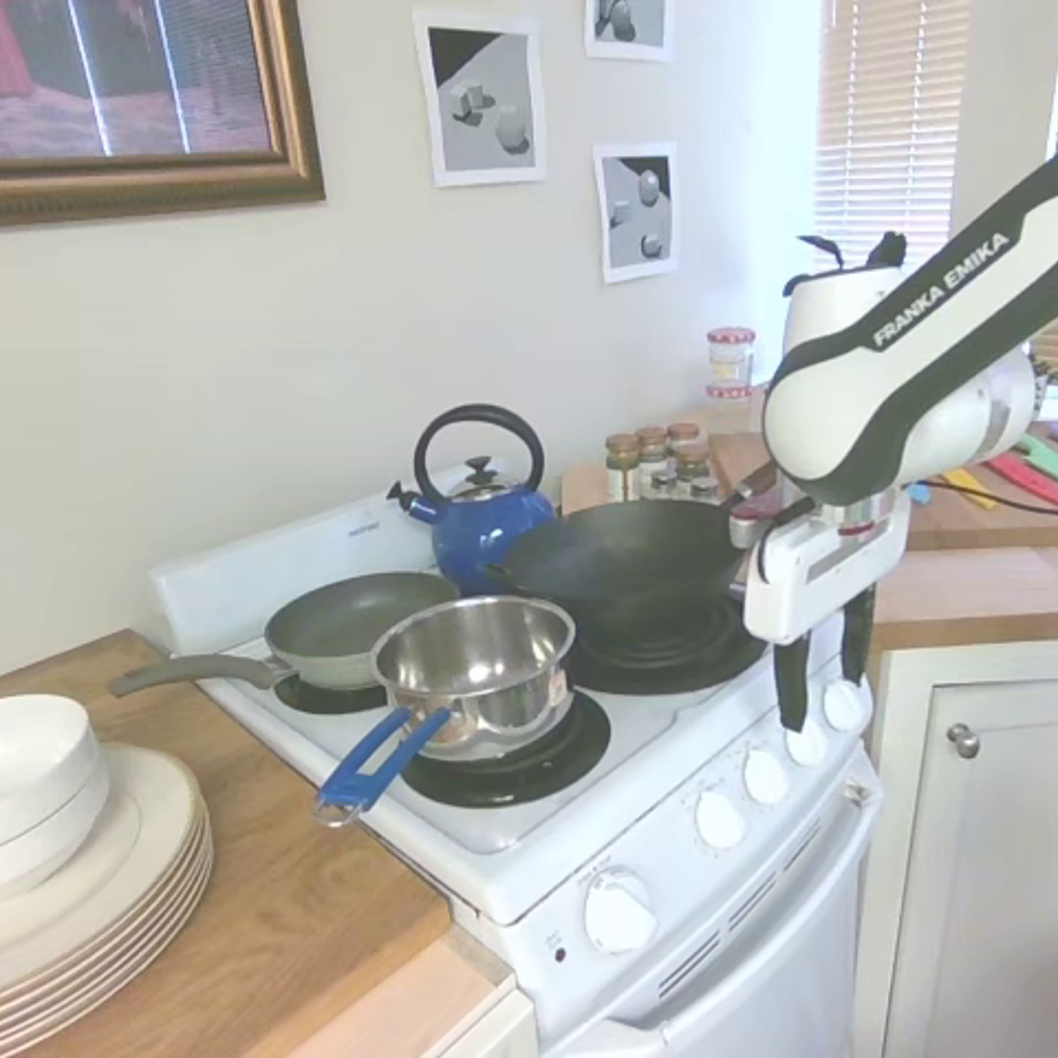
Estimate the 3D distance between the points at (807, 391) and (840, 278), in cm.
13.2
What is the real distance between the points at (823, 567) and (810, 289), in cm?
20.2
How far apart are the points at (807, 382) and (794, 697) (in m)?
0.292
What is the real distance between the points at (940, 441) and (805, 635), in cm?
20.6
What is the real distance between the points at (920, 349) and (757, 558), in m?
0.208
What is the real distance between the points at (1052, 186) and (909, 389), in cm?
11.1
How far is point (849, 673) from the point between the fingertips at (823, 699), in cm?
4.1
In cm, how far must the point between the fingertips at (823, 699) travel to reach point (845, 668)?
4.2
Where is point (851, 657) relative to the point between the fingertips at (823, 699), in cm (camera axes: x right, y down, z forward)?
3.0, -3.3, 1.5
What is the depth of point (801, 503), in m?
0.636
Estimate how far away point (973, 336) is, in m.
0.422
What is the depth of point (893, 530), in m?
0.721
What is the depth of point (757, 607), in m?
0.630
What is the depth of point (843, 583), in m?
0.673
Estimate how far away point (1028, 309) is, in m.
0.402
